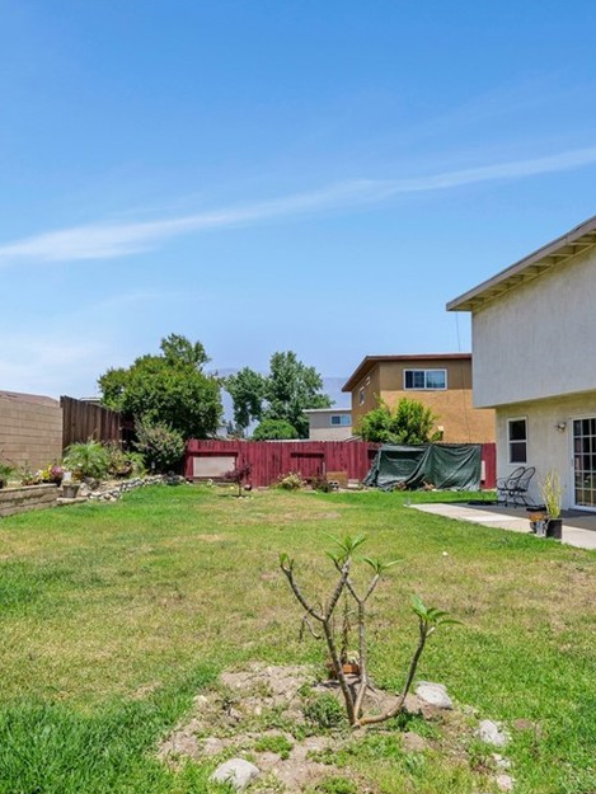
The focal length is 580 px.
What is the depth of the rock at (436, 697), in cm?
272.0
